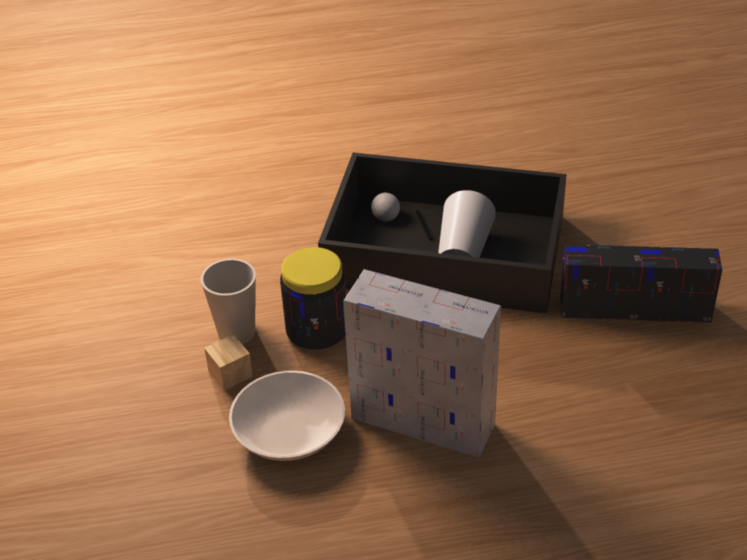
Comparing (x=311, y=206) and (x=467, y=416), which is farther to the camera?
(x=311, y=206)

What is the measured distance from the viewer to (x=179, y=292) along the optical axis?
1.639 m

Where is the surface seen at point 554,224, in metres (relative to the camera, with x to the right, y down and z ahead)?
(0.236, -0.073, 1.600)

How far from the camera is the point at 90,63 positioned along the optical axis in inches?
81.53

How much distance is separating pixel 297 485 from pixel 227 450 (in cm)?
10.0

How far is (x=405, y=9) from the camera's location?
2.168 metres

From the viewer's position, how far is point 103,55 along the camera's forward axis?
208.8 cm

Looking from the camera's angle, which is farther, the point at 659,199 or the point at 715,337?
the point at 659,199

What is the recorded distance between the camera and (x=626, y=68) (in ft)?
6.569

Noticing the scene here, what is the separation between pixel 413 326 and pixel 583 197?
1.778ft

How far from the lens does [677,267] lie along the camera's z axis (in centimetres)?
150.6

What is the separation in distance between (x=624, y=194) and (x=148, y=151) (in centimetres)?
71.6

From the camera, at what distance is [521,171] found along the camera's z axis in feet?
5.528

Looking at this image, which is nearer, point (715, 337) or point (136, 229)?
point (715, 337)

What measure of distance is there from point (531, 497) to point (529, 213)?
1.620ft

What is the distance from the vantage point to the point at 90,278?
5.460 feet

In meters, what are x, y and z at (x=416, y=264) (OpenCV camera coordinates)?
(0.056, -0.020, 1.575)
